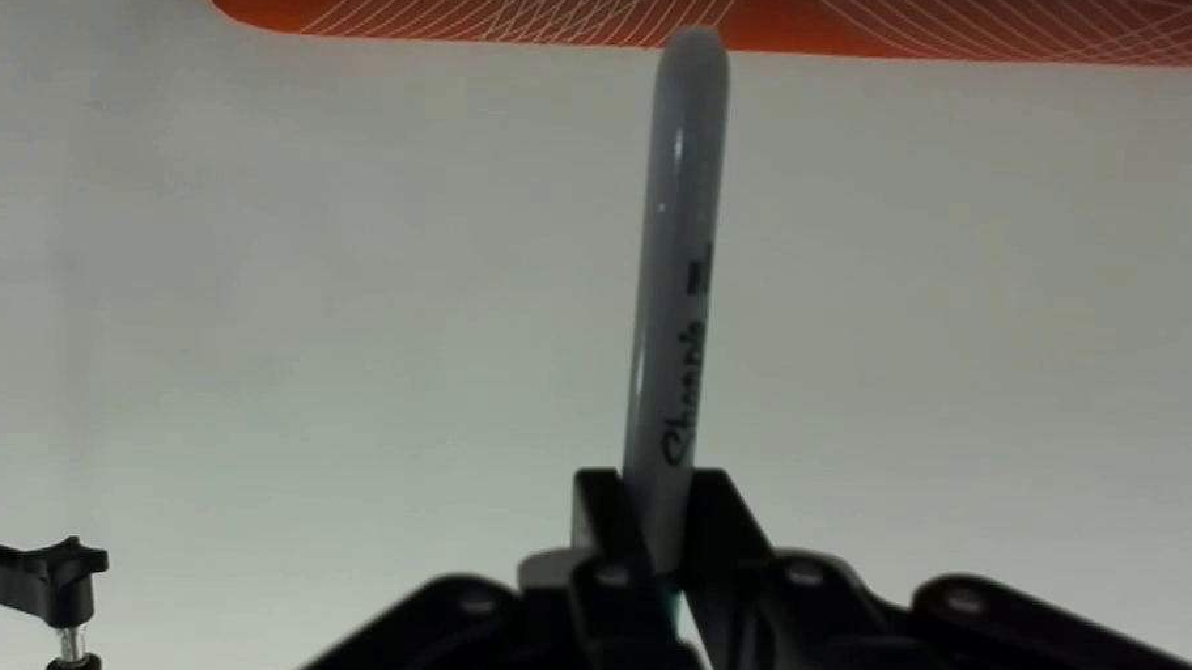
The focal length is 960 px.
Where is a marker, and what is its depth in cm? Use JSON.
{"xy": [678, 264], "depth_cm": 14.4}
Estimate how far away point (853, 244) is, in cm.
99.4
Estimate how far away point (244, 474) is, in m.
1.07
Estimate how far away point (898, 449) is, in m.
1.06
